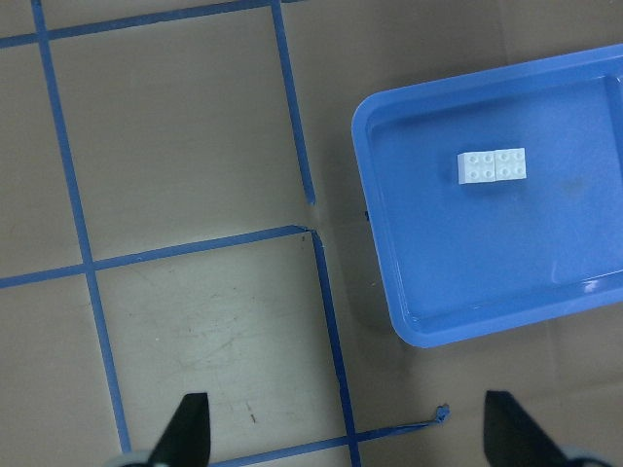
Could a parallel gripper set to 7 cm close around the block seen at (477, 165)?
yep

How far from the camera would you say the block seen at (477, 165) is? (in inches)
about 18.6 in

